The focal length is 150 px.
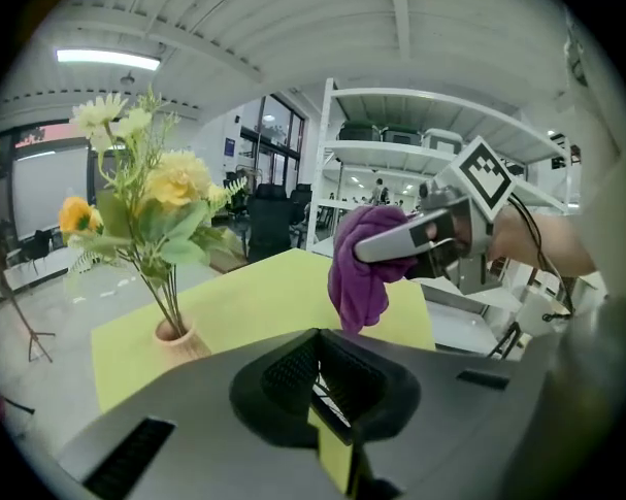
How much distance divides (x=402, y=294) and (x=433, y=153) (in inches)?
35.59

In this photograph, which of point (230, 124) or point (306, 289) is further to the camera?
point (230, 124)

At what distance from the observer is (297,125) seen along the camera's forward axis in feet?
18.94

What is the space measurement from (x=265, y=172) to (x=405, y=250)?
18.955 ft

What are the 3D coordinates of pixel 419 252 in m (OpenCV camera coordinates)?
(0.105, 0.002, 0.137)

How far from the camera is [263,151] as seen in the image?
15.189 ft

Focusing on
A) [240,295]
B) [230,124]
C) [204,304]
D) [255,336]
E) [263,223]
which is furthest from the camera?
[230,124]

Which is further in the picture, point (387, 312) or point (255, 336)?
point (387, 312)

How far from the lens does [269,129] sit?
4.57 meters

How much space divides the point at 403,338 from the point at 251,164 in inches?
213.17

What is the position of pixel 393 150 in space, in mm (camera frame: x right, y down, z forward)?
(513, -644, 840)

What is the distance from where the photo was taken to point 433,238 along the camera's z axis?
5.19 inches

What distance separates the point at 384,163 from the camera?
1232 millimetres

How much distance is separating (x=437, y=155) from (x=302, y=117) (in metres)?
7.41

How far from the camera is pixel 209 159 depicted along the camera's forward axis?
2.98m

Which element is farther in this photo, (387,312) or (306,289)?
(306,289)

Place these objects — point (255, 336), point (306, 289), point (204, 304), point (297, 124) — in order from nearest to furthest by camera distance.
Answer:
point (255, 336) < point (204, 304) < point (306, 289) < point (297, 124)

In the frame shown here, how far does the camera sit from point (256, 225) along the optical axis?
166.3 cm

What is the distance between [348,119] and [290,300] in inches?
67.27

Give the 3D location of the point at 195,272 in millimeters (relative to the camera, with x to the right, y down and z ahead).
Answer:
(-1626, 306, 1848)

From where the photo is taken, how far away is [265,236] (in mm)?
1731

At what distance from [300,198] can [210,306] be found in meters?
2.81

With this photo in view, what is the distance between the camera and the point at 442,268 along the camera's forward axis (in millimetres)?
156
